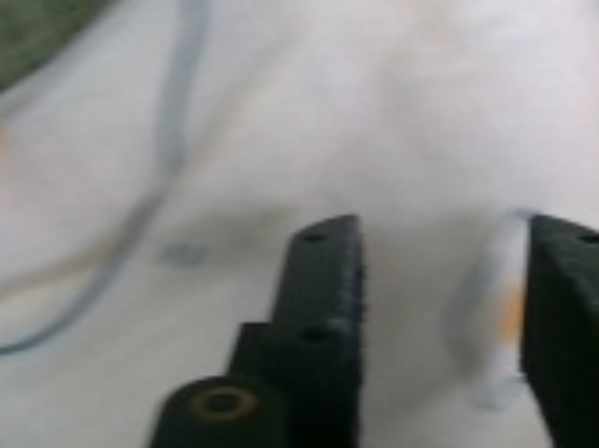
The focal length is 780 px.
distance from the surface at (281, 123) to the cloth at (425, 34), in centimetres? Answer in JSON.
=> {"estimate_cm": 2.6}
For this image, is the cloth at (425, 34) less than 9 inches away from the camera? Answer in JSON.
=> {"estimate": true}
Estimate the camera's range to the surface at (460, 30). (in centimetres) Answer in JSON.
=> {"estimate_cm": 11.9}
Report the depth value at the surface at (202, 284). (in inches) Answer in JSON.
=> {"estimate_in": 4.9}
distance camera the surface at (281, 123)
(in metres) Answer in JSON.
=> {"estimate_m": 0.120}
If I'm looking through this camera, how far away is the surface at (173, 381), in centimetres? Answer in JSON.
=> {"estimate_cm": 12.2}
